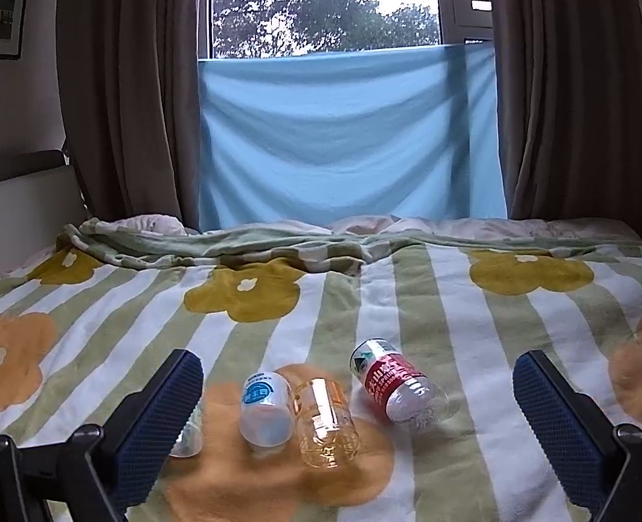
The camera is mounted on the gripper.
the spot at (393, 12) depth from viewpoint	108.2 centimeters
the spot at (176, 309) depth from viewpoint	68.2 centimeters
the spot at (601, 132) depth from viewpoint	88.0 centimeters
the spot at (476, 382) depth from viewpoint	43.2 centimeters
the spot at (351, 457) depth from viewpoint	34.1 centimeters
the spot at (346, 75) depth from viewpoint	115.2 centimeters
